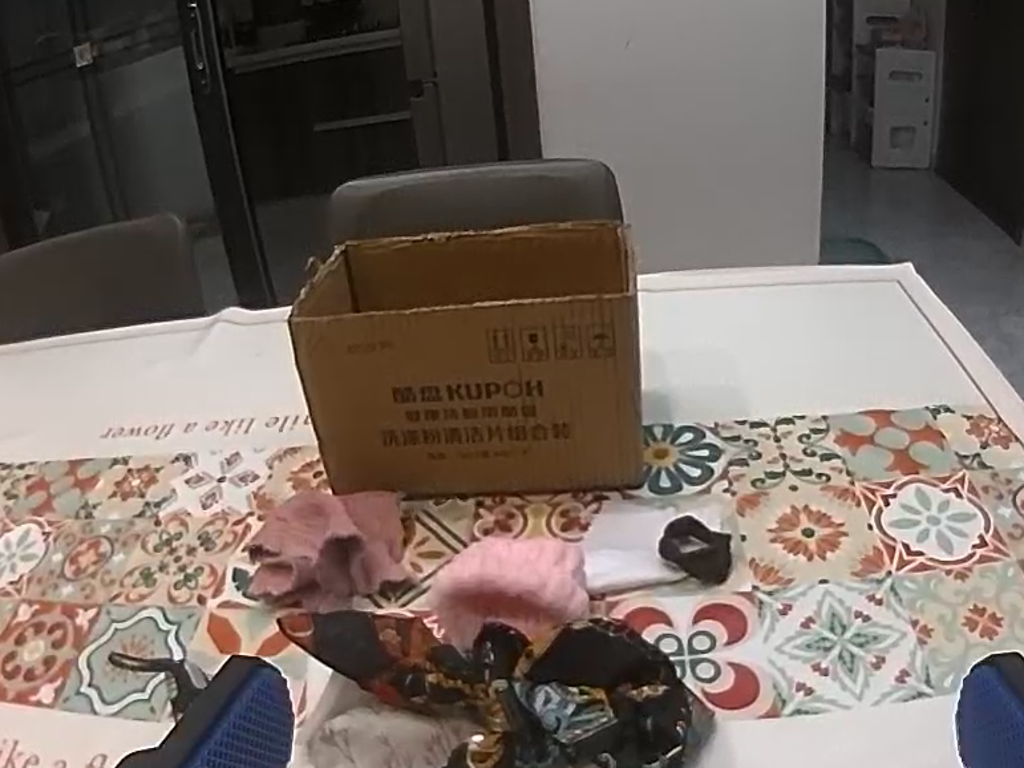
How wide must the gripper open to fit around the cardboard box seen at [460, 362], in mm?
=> I'd say 226 mm.
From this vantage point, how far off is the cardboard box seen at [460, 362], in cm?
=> 51.5 cm.
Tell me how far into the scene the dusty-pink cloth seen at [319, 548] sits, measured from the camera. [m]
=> Depth: 0.485 m.
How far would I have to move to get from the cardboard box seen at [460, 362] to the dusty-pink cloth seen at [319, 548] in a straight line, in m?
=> approx 0.149 m
